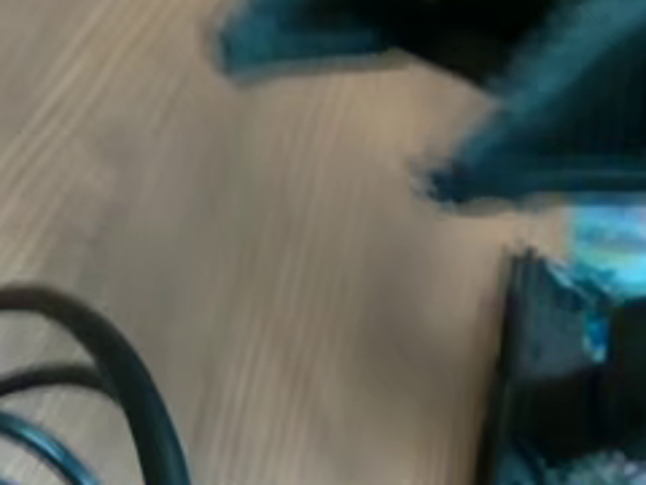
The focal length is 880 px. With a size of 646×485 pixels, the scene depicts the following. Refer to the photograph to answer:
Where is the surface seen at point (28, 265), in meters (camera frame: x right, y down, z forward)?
(-0.163, 0.012, 0.467)

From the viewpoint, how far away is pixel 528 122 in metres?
0.195

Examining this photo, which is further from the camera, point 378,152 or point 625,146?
point 378,152

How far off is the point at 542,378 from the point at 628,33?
18.17 inches

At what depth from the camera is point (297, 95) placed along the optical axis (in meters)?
0.651

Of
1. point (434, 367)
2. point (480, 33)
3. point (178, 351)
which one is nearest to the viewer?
point (480, 33)

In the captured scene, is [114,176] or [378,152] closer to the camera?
[114,176]

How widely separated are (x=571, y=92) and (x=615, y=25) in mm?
15

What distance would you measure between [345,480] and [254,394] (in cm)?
7.7

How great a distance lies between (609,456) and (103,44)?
0.403 metres

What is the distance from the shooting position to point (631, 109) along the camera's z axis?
0.211 metres

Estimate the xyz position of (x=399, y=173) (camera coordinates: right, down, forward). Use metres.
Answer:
(0.055, -0.051, 0.678)

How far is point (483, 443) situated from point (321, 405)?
0.133 meters

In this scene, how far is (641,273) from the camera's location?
1.318 meters

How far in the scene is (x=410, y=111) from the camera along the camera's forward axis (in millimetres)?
719

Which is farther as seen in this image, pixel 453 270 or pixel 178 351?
pixel 453 270

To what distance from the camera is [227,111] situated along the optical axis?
0.603 m

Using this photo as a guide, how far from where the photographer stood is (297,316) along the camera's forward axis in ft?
1.849

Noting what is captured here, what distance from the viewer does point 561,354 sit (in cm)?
66.0

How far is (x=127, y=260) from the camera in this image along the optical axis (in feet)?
1.662

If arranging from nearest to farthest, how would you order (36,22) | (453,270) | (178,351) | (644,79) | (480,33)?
(644,79)
(480,33)
(178,351)
(36,22)
(453,270)

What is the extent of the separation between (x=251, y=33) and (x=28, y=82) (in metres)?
0.317

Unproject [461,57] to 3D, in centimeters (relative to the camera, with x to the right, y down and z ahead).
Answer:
(4.1, -5.7, 28.1)
